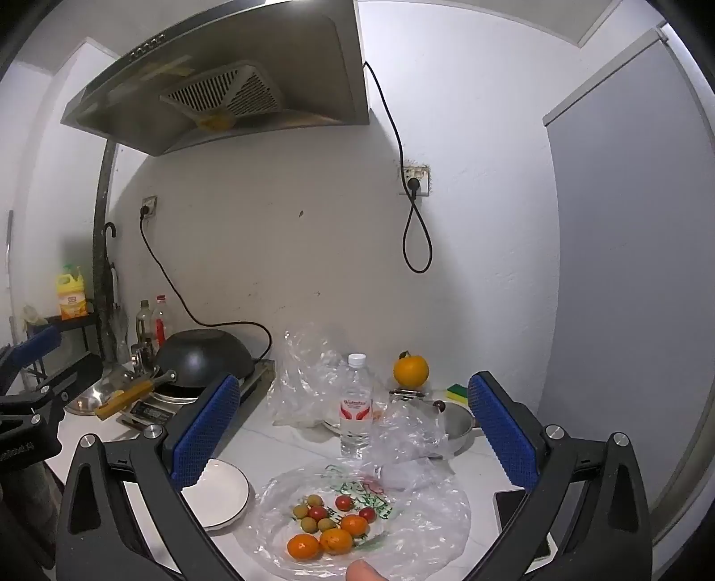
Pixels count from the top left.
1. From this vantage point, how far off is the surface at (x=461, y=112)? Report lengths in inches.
28.1 inches
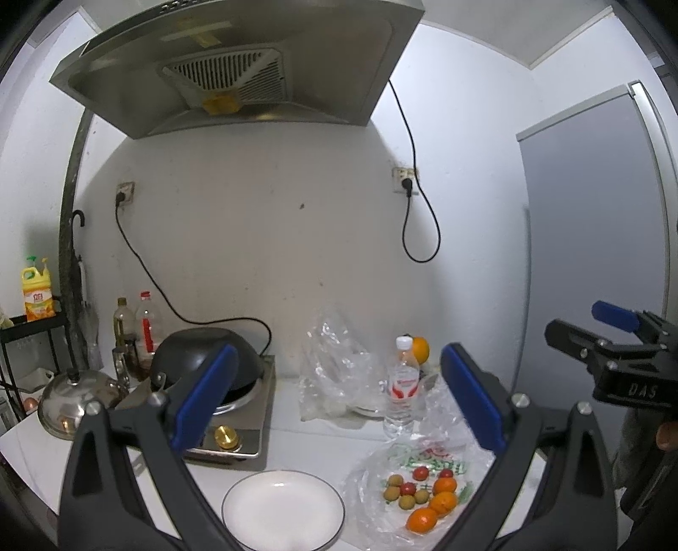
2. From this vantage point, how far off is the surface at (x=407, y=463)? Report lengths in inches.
14.7 inches
